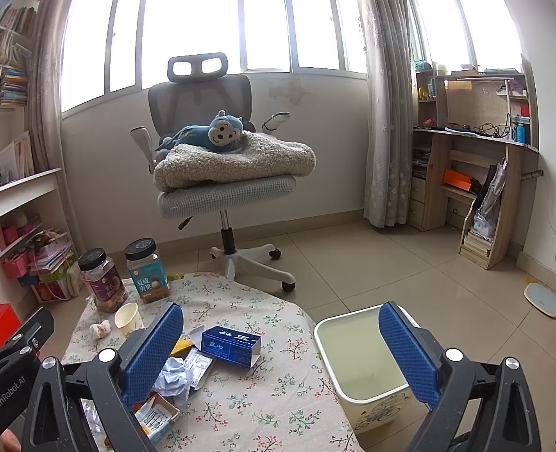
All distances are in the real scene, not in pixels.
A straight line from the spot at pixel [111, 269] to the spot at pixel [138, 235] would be 931 millimeters long.
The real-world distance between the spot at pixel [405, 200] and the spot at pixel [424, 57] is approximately 1341 millimeters.
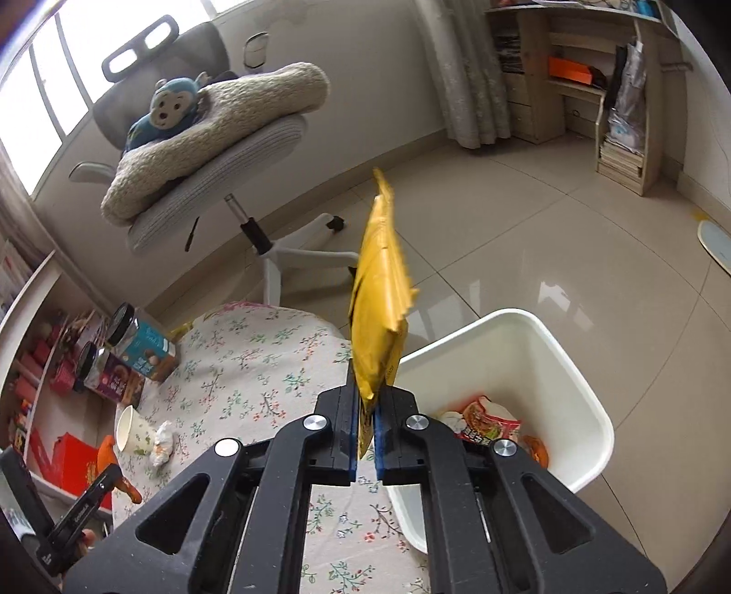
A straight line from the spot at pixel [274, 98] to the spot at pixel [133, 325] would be 498 millimeters long.
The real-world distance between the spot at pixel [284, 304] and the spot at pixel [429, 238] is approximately 503 millimeters.
